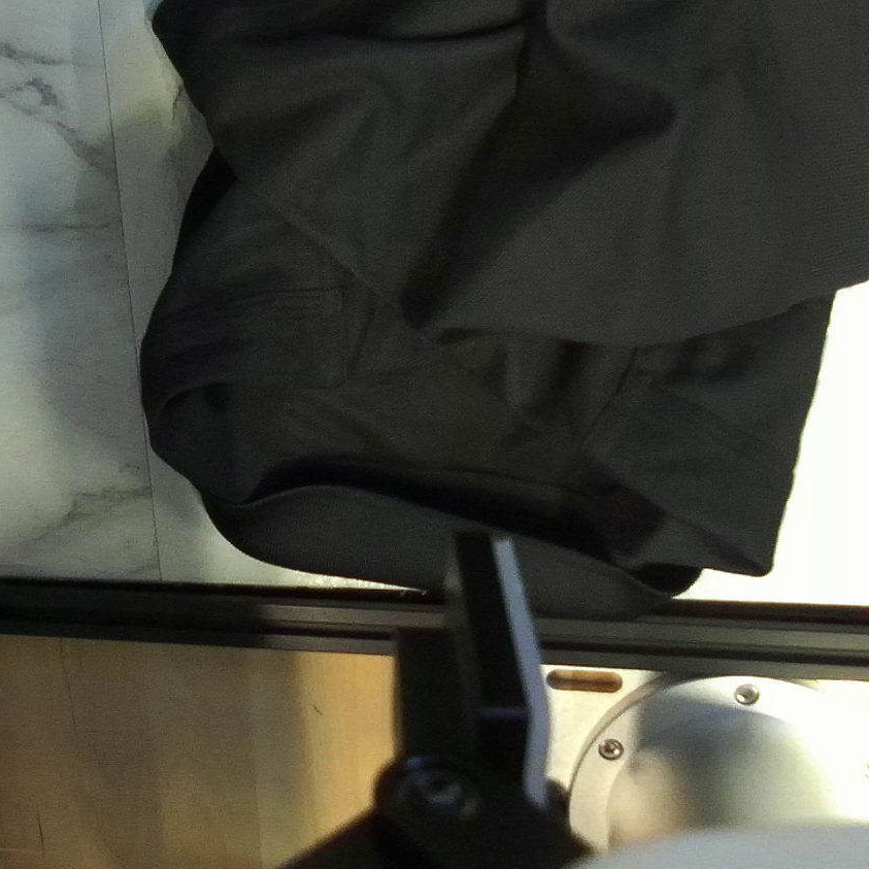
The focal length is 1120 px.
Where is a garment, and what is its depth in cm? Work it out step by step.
Location: (531, 230)
Opposite edges: (157, 308), (829, 308)
Size in the image = 829 - 157 = 672 px
True size ~ 21.1 cm
Distance from the camera = focal length * true size / size in the image = 1120 * 21.1 / 672 = 35.2 cm
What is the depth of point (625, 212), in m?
0.33
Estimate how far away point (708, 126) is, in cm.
32.9
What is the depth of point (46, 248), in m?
0.41
